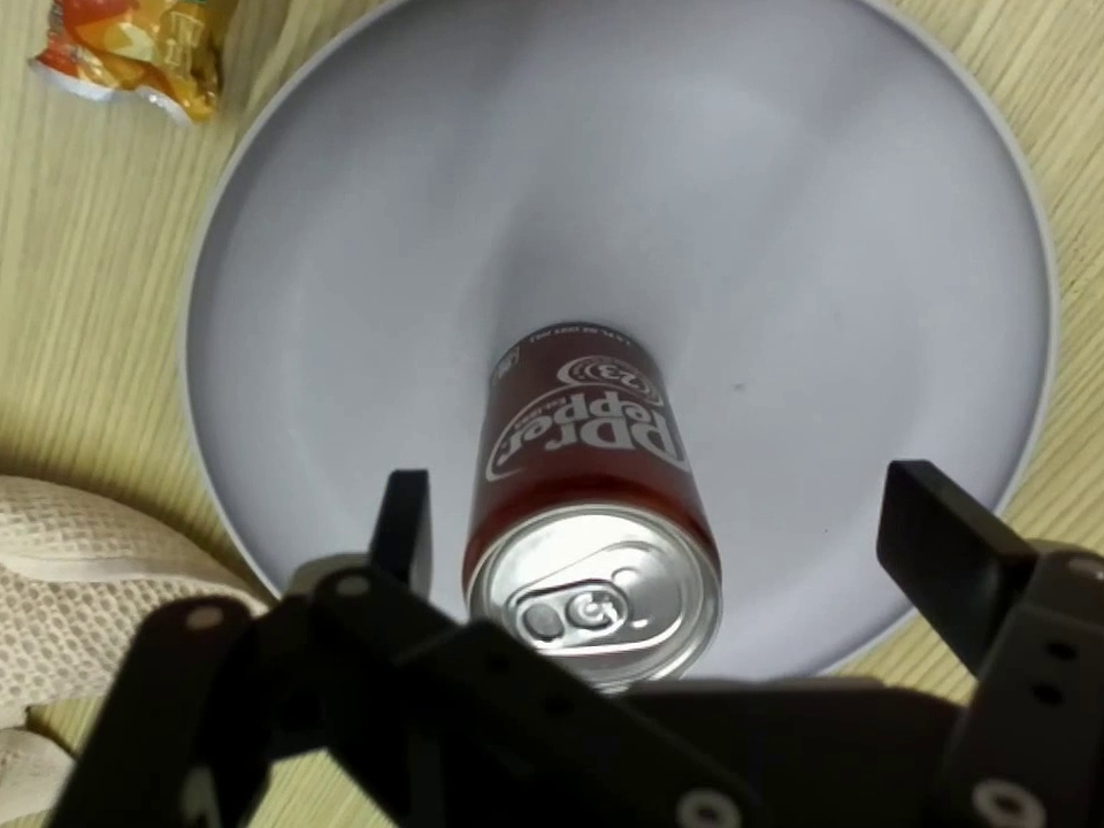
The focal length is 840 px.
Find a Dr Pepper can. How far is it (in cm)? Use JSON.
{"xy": [590, 573], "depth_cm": 17.6}
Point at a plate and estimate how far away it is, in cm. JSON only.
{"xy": [707, 174], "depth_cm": 24.1}
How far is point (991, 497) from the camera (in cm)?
27.0
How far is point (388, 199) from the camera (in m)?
0.247
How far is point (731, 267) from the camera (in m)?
0.253
